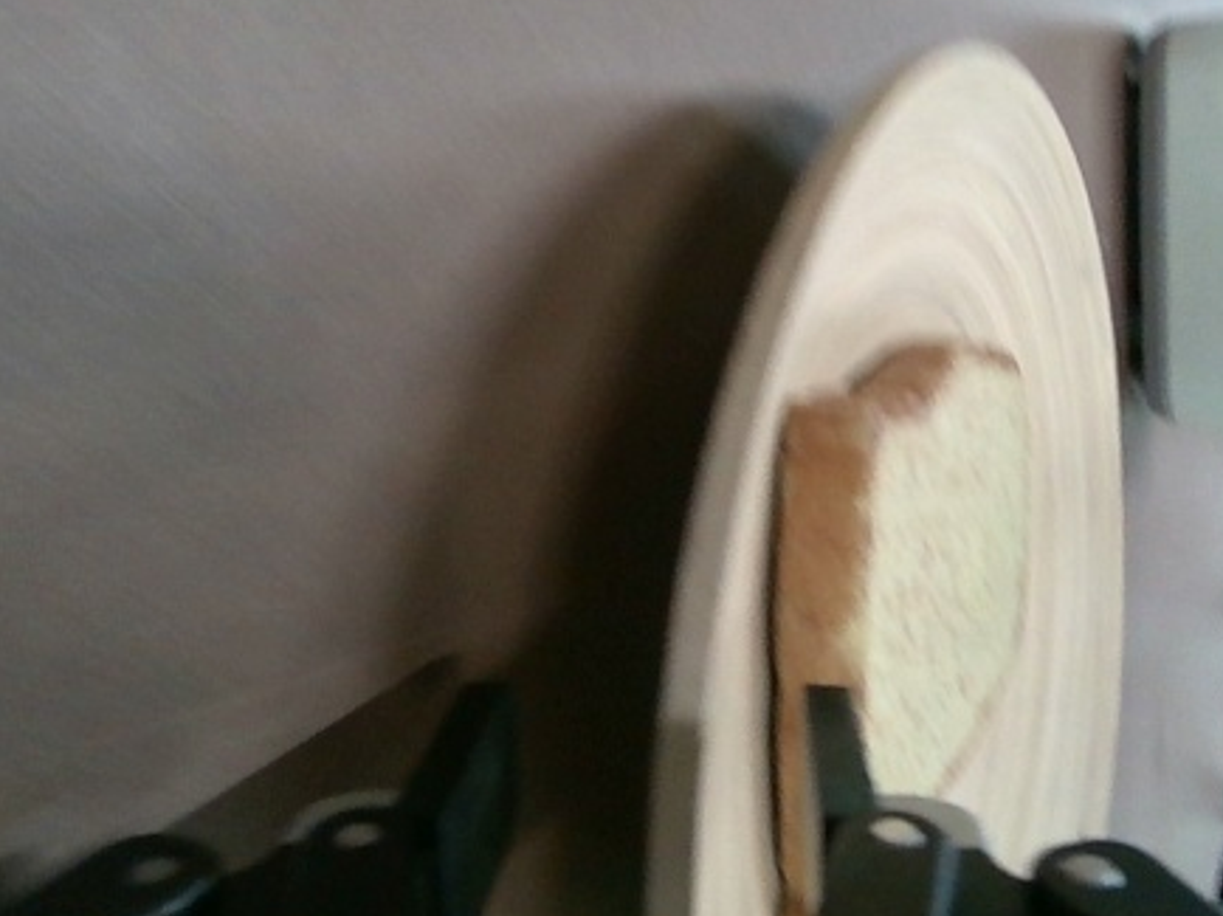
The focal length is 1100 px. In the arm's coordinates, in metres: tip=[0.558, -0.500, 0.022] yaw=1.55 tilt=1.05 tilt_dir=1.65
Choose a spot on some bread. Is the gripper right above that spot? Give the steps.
Bread: at (900, 472)
Spot straight below the gripper: (656, 785)
Offset right in the picture ≈ 0.079 m
Offset up in the picture ≈ 0.041 m
Picture right, in the arm's axes = (cos(yaw), sin(yaw)) = (cos(1.55), sin(1.55)) = (0.021, 1.000)
Picture up, in the arm's axes = (-sin(yaw), cos(yaw)) = (-1.000, 0.021)
Move = offset right * picture right + offset up * picture up = 0.079 * (0.021, 1.000) + 0.041 * (-1.000, 0.021) = (-0.039, 0.080) m
Goal = tip + move = (0.558, -0.500) + (-0.039, 0.080) = (0.519, -0.420) m
Distance to move = sqrt((-0.039)^2 + 0.080^2) = 0.089 m
Lined up (within 0.02 m)? 0.089 >= 0.02, so no
